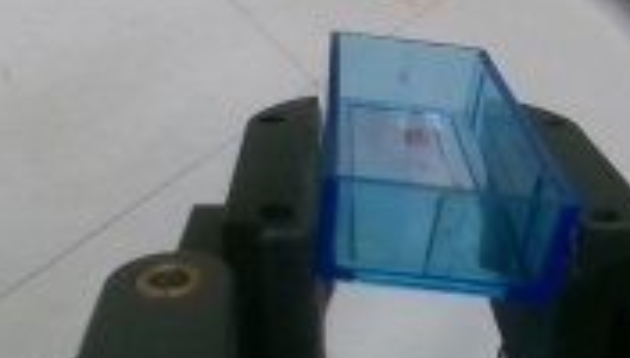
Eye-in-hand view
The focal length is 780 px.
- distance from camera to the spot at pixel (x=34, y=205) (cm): 19
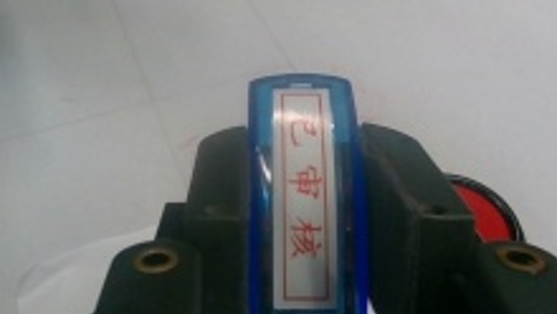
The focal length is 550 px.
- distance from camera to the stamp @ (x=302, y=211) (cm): 9
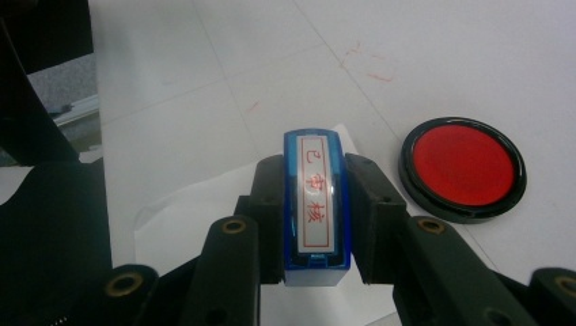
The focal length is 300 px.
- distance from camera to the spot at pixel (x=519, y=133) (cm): 20
